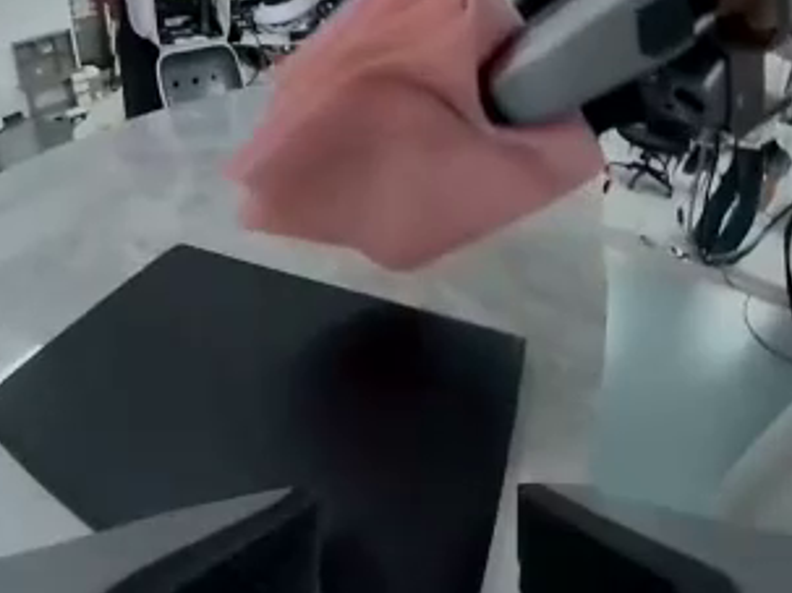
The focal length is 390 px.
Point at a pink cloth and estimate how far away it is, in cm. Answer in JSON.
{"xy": [377, 155], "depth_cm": 12.0}
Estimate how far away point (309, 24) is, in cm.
180.2
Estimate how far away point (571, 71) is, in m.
0.11
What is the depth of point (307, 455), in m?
0.14
